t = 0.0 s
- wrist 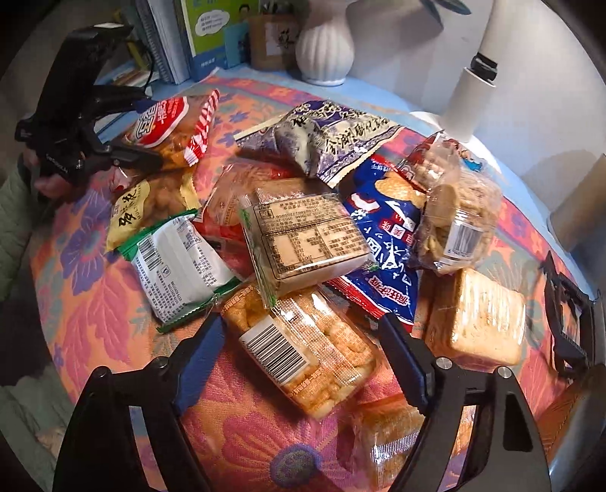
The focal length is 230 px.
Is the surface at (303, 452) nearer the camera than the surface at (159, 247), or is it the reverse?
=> The surface at (303, 452) is nearer.
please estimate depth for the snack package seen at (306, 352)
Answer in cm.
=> Estimated at 10.0 cm.
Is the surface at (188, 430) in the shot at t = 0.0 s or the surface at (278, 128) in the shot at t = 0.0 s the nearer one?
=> The surface at (188, 430) in the shot at t = 0.0 s is closer.
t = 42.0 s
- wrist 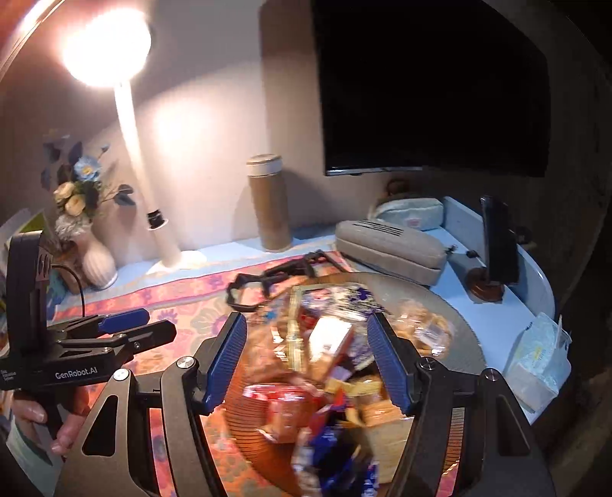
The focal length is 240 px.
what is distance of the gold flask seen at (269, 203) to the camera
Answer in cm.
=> 44.0 cm or so.
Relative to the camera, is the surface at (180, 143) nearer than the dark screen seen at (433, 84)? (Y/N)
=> N
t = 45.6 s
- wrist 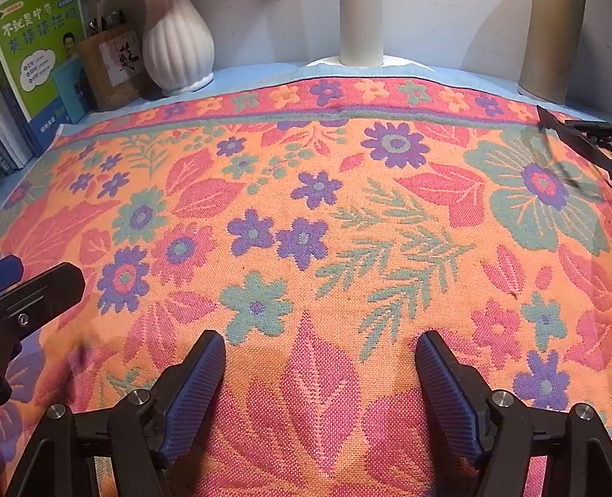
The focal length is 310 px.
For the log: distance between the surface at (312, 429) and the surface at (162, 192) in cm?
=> Somewhere around 17.5 cm.
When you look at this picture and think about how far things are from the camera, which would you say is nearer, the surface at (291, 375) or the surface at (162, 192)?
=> I'd say the surface at (291, 375).
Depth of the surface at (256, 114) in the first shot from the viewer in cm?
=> It's about 23.9 cm away.
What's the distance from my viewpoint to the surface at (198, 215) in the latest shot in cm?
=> Somewhere near 17.8 cm.
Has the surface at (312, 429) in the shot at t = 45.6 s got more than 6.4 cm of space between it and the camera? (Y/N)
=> Y
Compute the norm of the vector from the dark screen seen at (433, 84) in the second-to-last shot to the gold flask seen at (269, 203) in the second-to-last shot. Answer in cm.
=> approx 41.3 cm
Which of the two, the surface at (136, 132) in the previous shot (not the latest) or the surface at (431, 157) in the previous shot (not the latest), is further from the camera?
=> Probably the surface at (431, 157) in the previous shot (not the latest).
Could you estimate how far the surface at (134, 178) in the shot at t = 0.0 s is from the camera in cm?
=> I'd estimate 16.8 cm.
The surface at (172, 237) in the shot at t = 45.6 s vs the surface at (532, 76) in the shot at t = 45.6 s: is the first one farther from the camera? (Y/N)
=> N
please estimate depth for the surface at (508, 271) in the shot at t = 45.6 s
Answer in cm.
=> Depth: 13.5 cm.
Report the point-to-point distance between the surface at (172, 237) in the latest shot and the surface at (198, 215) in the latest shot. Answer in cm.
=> Close to 2.1 cm.
